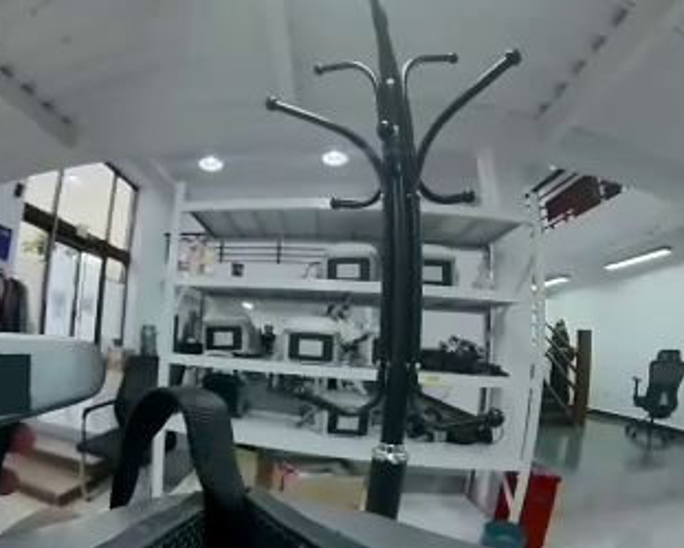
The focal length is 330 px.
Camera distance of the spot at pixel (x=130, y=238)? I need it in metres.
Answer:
5.86 m.
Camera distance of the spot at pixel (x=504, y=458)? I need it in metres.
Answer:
1.50 m.
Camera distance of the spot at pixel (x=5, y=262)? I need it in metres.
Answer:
2.77 m.
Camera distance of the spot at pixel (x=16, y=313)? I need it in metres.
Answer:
2.55 m.
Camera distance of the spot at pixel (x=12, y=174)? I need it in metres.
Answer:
2.12 m.
